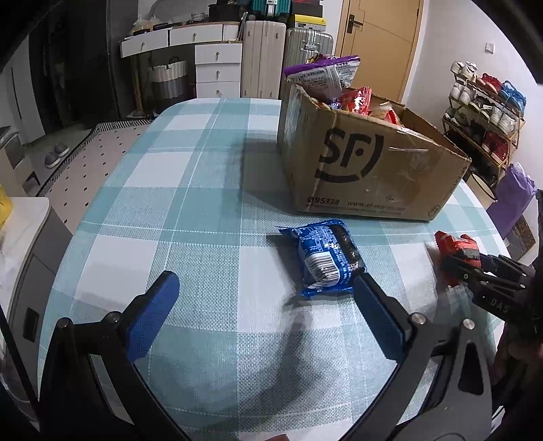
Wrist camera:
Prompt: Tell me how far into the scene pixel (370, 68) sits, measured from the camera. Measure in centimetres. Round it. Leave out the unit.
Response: 160

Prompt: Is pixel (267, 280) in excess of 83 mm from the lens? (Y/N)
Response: Y.

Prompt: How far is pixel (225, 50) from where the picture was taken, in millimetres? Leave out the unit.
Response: 1133

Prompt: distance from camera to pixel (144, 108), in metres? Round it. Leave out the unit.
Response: 1.48

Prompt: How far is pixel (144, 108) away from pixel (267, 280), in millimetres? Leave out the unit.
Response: 1978

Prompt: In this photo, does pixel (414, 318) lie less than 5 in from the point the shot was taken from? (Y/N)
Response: Y.

